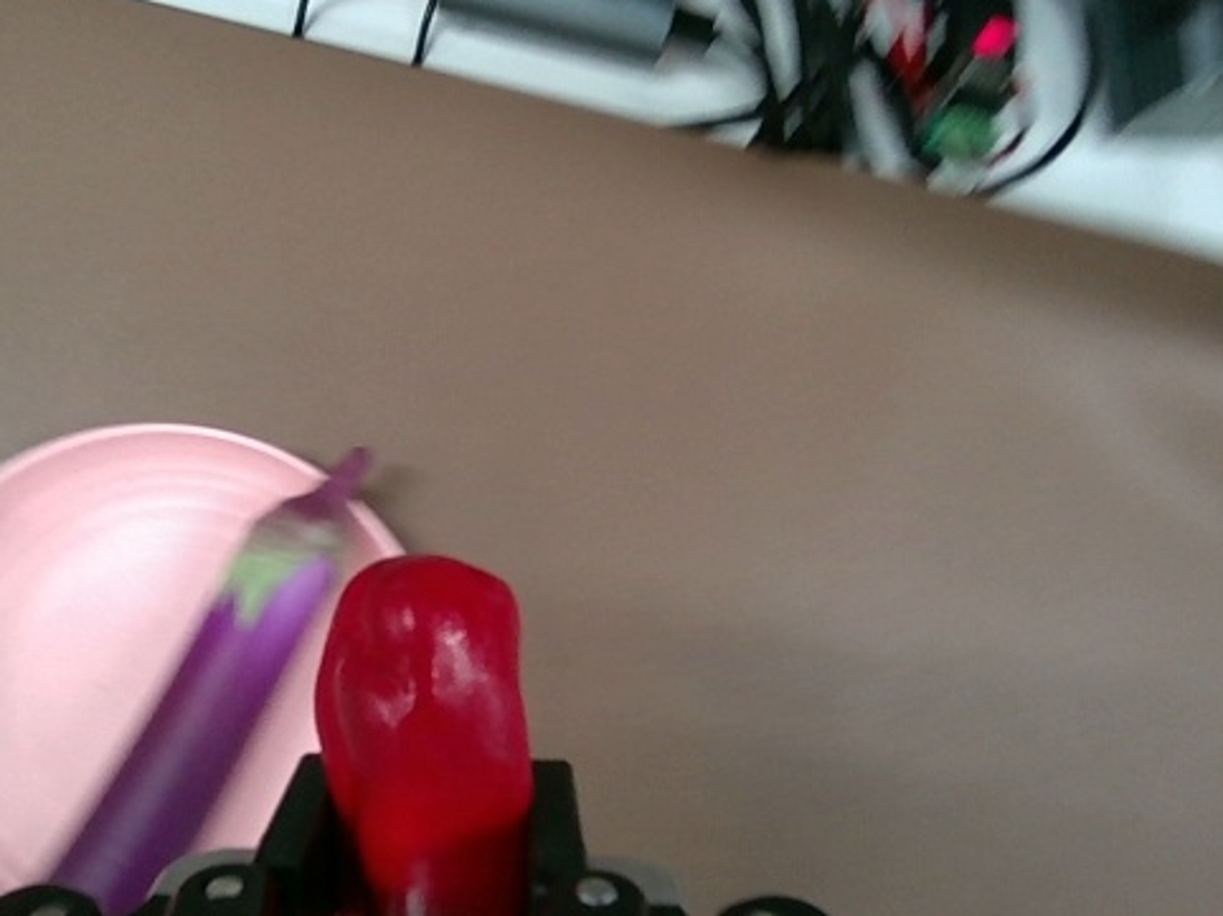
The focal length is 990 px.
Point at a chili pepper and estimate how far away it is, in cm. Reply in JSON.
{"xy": [422, 716], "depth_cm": 13.0}
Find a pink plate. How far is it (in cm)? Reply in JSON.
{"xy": [34, 620], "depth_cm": 35.2}
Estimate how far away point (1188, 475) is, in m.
0.41
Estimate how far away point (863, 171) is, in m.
0.41
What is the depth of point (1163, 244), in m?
0.42
